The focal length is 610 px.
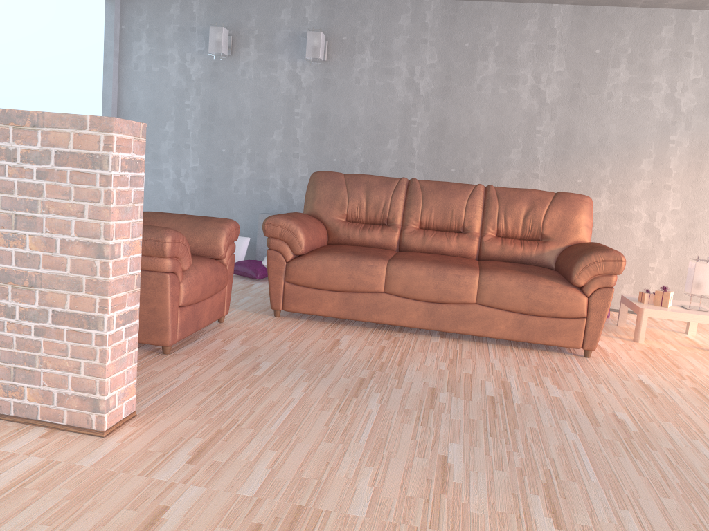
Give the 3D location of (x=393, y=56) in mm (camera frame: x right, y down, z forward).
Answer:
(337, -1804, 5289)

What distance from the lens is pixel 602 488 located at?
202 centimetres

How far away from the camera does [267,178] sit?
5.63m

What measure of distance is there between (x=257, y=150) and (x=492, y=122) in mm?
2106

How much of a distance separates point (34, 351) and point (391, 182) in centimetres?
293

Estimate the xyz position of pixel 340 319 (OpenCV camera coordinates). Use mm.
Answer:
(-94, 355, 4061)

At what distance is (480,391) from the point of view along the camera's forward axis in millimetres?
2866

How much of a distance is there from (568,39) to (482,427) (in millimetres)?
3797

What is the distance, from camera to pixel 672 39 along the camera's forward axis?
4.88 m

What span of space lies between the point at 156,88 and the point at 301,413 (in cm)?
430

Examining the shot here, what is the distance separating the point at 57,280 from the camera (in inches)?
79.7

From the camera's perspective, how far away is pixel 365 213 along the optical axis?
4.47 m

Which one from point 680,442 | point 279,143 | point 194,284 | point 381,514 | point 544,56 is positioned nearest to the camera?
point 381,514

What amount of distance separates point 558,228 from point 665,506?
2.54 meters

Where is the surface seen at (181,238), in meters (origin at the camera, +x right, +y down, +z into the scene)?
(-0.83, -0.13, 2.93)

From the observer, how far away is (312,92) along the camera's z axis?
5.45 m

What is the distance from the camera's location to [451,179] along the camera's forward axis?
5331mm

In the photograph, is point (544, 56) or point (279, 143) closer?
point (544, 56)

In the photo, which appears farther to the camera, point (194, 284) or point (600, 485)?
point (194, 284)

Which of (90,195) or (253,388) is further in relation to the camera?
(253,388)

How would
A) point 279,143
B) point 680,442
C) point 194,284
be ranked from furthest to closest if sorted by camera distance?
1. point 279,143
2. point 194,284
3. point 680,442

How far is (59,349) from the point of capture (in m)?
2.06

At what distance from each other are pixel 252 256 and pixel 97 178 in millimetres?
3803
